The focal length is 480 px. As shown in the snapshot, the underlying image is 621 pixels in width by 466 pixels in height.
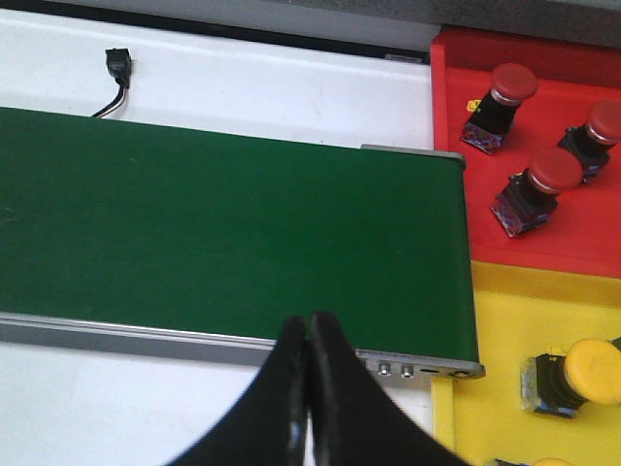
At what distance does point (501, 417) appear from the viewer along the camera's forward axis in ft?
1.090

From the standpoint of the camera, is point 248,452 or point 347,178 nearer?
point 248,452

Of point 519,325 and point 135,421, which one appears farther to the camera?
point 519,325

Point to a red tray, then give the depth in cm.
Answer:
(543,243), 40.0 cm

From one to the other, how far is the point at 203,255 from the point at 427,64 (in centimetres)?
33.2

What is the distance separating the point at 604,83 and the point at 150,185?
17.98 inches

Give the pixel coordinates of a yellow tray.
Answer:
[504, 321]

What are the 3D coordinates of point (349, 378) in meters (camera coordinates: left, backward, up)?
(-0.007, -0.083, -0.027)

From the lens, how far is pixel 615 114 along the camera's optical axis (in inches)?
14.73

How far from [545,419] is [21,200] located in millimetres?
382

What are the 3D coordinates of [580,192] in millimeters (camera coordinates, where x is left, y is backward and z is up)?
(-243, -429, 26)

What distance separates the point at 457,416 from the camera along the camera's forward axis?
13.05 inches

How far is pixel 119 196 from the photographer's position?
0.319 m

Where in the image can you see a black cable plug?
[118, 65]

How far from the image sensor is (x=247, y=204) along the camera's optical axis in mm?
324

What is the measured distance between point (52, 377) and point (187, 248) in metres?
0.133

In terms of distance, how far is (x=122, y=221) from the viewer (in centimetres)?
31.1

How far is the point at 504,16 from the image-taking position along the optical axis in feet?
1.418

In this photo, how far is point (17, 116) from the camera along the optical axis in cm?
34.3

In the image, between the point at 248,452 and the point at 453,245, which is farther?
the point at 453,245
